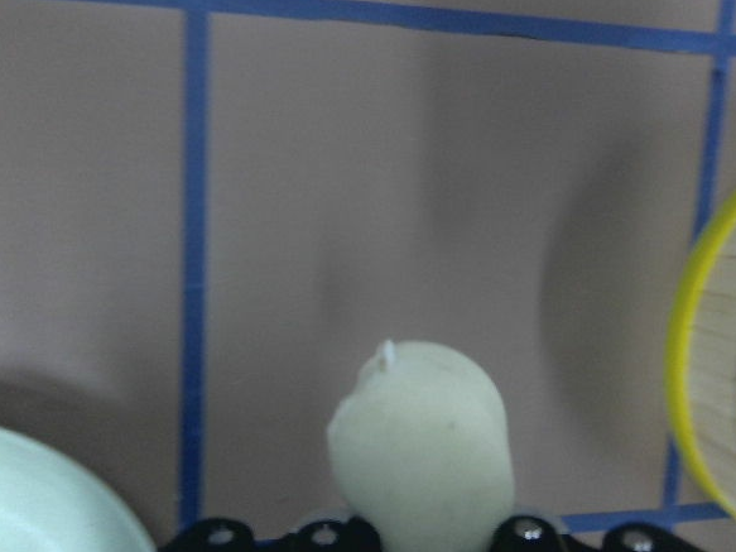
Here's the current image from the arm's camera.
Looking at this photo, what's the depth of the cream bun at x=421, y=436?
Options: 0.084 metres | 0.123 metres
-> 0.123 metres
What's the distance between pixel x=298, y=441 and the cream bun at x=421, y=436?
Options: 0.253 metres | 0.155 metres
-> 0.155 metres
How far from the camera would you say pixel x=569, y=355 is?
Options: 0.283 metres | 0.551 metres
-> 0.283 metres
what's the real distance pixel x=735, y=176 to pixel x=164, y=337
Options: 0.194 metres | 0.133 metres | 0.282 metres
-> 0.282 metres
